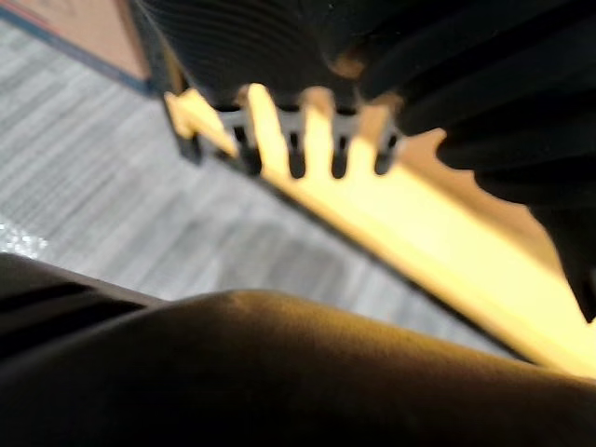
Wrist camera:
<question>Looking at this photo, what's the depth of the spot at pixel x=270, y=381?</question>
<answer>Around 6.2 cm</answer>
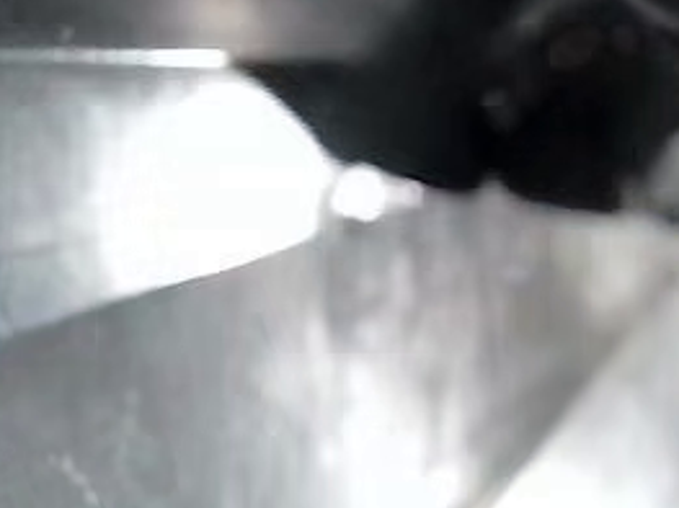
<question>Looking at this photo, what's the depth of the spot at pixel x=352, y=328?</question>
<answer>Around 17.0 cm</answer>
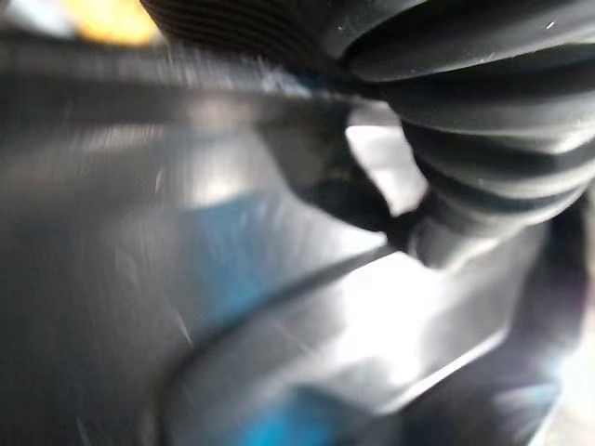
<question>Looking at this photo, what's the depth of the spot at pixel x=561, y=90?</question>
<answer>Around 6.9 cm</answer>
